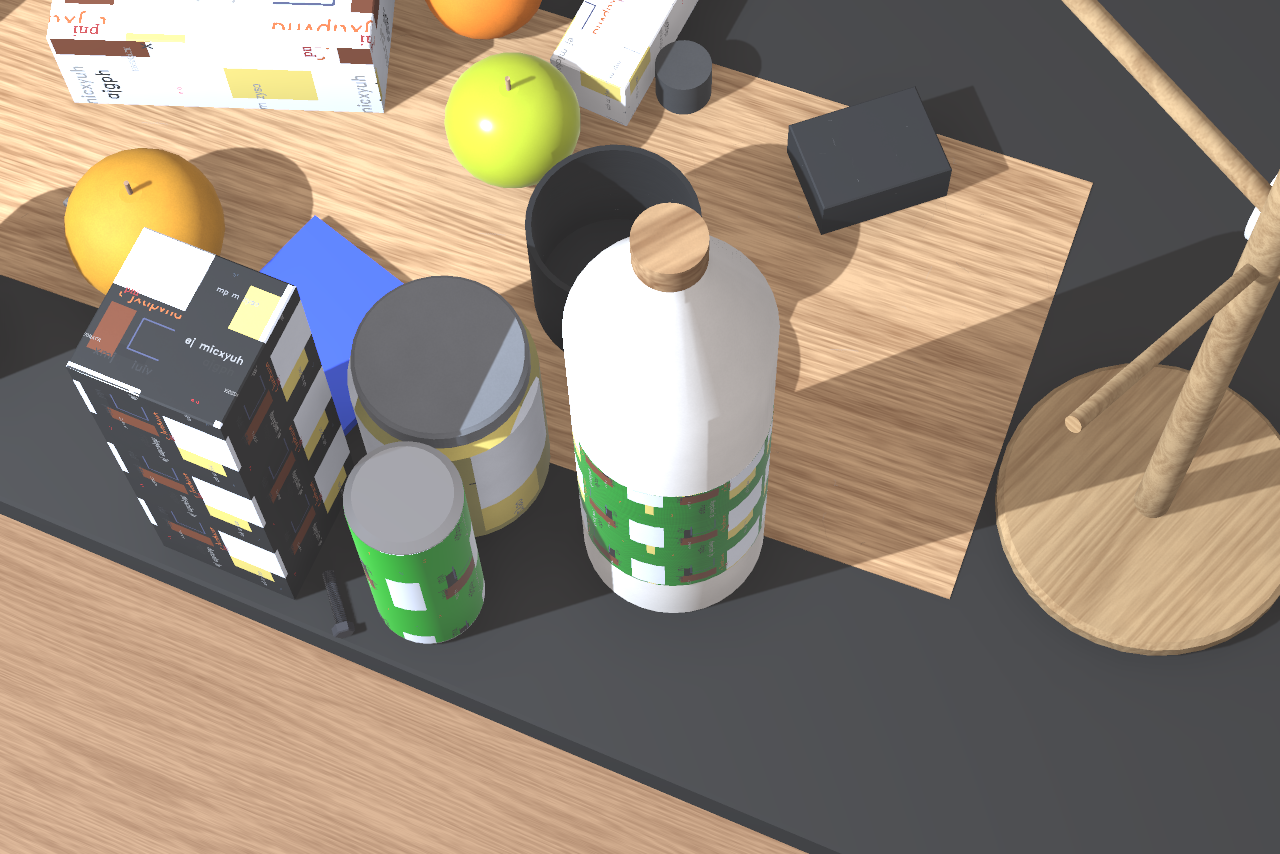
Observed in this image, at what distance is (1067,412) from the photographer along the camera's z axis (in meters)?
1.258

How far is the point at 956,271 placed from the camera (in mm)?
1303

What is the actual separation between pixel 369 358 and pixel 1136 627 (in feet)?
1.255

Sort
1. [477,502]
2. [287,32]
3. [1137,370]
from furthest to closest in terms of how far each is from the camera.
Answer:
1. [287,32]
2. [477,502]
3. [1137,370]

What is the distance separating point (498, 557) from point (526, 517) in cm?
2.5

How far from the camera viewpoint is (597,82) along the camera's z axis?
1.310 metres

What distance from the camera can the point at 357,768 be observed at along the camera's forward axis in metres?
2.033

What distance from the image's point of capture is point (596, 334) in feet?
3.323

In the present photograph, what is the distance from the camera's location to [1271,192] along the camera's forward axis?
3.108ft

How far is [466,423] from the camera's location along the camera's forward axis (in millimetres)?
1138

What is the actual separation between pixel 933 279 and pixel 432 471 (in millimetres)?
313

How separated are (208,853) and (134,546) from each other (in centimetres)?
80.8

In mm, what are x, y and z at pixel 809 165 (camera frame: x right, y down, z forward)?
(85, -132, 1294)

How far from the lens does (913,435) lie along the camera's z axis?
4.163ft

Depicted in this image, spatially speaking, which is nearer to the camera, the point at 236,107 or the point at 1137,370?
the point at 1137,370

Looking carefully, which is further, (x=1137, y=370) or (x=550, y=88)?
(x=550, y=88)

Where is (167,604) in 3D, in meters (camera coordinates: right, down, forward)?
(-0.384, 0.144, 2.089)
